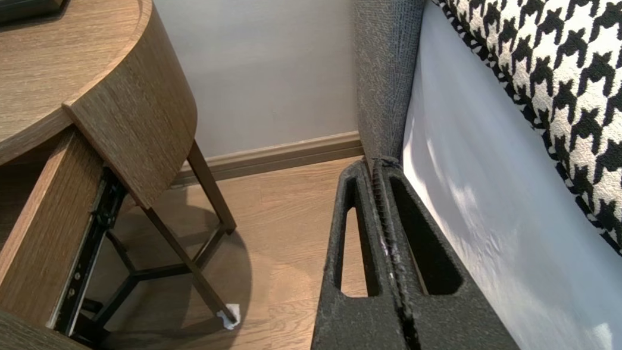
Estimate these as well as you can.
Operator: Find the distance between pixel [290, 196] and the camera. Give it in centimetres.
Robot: roughly 105 cm
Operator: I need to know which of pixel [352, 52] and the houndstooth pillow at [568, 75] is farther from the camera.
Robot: pixel [352, 52]
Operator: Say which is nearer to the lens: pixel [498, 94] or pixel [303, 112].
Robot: pixel [498, 94]
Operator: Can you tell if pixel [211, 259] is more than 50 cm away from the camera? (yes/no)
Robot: yes
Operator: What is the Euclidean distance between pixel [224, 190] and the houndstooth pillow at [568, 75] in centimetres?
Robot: roughly 101 cm
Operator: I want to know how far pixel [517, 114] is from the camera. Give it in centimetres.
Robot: roughly 24 cm
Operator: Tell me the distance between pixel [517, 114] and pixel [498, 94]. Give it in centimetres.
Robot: roughly 2 cm
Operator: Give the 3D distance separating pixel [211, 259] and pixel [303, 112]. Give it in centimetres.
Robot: roughly 43 cm
